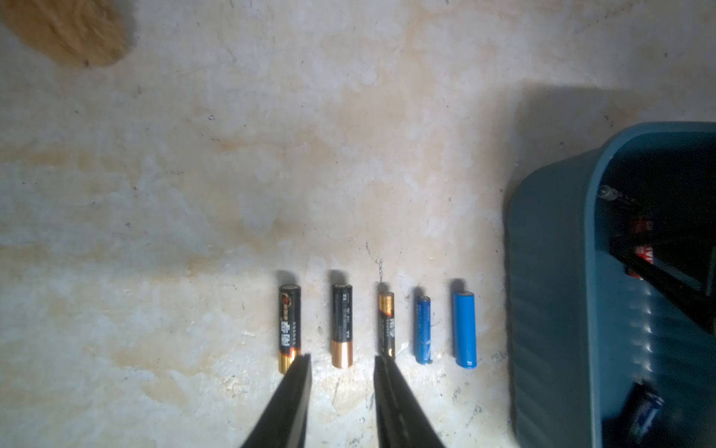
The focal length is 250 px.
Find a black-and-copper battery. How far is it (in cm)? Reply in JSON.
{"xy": [341, 332], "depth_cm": 15.7}
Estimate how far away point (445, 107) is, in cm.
18.4
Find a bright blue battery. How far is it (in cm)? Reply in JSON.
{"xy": [463, 299], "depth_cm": 17.5}
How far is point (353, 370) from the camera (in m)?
0.17
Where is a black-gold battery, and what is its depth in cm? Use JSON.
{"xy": [289, 291], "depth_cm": 15.1}
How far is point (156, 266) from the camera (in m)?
0.15
